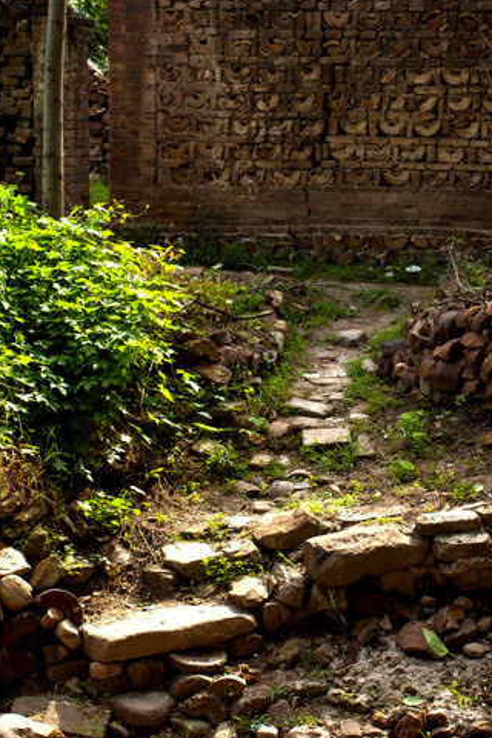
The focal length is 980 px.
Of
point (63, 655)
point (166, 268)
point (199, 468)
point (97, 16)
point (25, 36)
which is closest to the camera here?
point (63, 655)

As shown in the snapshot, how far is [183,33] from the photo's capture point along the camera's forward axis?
9.57 meters

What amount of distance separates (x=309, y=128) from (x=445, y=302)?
11.9 feet

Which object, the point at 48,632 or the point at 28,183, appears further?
the point at 28,183

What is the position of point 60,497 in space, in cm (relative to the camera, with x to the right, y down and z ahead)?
(-83, 57, 448)

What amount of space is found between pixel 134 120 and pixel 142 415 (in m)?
5.41

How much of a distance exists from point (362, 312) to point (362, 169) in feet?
6.87

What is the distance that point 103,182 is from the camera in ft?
41.1

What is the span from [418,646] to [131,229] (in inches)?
259

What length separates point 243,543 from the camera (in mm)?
4559

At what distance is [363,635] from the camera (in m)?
4.22

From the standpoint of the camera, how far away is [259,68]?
948cm

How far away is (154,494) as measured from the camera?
4.94 meters

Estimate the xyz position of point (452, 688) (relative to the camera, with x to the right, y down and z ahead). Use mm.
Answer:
(831, 1280, 3923)

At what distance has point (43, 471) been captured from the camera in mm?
4477

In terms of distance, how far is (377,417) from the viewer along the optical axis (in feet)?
19.2

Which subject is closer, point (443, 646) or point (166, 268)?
point (443, 646)

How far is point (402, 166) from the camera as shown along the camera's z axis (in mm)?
9443

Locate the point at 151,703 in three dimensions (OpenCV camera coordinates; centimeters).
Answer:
(-37, 131, 391)

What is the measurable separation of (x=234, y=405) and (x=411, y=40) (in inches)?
199

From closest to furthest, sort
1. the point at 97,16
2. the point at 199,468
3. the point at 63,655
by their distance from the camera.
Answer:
the point at 63,655 < the point at 199,468 < the point at 97,16

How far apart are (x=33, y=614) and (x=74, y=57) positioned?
6.69m

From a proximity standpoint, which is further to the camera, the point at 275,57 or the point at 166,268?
the point at 275,57
